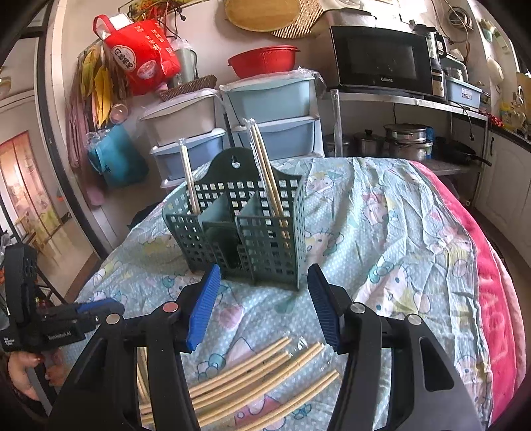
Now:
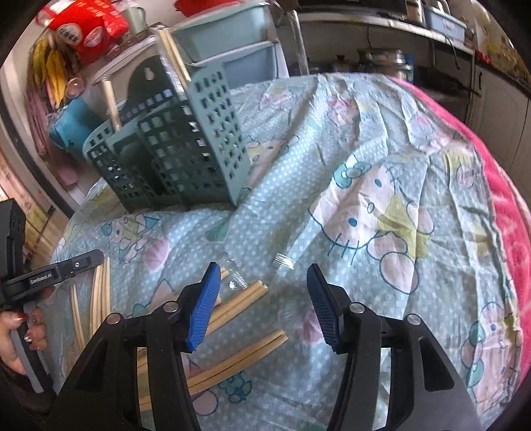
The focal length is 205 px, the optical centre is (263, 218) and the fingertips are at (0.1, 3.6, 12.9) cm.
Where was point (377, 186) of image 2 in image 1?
[396, 282]
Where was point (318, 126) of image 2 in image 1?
[357, 224]
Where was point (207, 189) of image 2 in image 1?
[278, 274]
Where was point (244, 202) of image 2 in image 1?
[305, 287]
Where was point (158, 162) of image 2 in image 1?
[244, 248]
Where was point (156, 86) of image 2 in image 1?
[239, 175]
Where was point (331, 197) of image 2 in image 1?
[366, 290]
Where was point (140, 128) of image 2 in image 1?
[238, 222]
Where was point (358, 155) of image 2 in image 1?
[385, 256]
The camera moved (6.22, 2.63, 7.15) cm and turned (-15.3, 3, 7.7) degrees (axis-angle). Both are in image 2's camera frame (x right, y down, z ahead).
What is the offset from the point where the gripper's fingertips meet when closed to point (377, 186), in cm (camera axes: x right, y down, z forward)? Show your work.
In image 1: (396, 282)
Lens distortion: too large to triangulate
Depth by eye: about 14.8 cm
Right of the camera: about 9.3 cm
Down from the camera: about -2.6 cm
From the fingertips = (right, down, depth) - fingertips = (9.3, -2.6, 14.8) - (0.1, 3.6, 12.9) = (9.2, -6.2, 1.9) cm
Would closing now pinch that exact spot? no
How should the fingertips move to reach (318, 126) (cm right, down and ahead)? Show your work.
In image 1: (357, 224)
Lens distortion: too large to triangulate
Depth by eye: about 24.7 cm
Right of the camera: about 7.4 cm
Down from the camera: about -12.3 cm
From the fingertips = (right, down, depth) - fingertips = (7.4, -12.3, 24.7) - (0.1, 3.6, 12.9) = (7.3, -15.9, 11.8) cm
Would closing now pinch that exact spot? no
